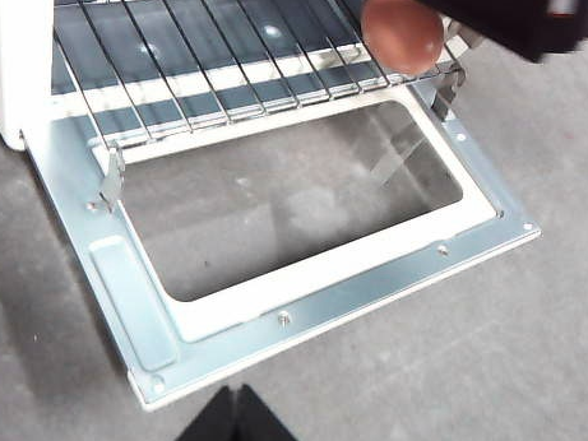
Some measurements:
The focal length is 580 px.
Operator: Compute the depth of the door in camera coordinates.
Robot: 33.0 cm
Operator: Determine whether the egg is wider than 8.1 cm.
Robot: no
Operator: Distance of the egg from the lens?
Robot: 31.6 cm
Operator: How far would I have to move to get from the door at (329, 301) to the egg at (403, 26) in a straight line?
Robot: 15.6 cm
